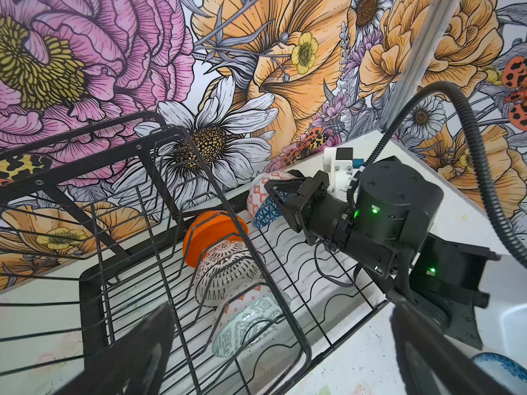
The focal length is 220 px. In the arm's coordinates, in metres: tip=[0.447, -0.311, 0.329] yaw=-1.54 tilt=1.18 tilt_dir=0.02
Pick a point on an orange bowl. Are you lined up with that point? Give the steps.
Orange bowl: pixel (205, 232)
Spot straight below the gripper: (276, 373)
Error right in the picture ≈ -0.113 m
Error up in the picture ≈ 0.158 m
Picture right, in the arm's axes = (cos(yaw), sin(yaw)) = (cos(-1.54), sin(-1.54)) = (0.031, -1.000)
Picture up, in the arm's axes = (-sin(yaw), cos(yaw)) = (1.000, 0.031)
Move = error right × picture right + error up × picture up = -0.113 × (0.031, -1.000) + 0.158 × (1.000, 0.031) = (0.154, 0.118) m
Target = tip + move = (0.447, -0.311) + (0.154, 0.118) = (0.601, -0.193) m
Length of the move = √(0.154² + 0.118²) = 0.194 m
Lined up (within 0.02 m)? 0.194 ≥ 0.02, so no
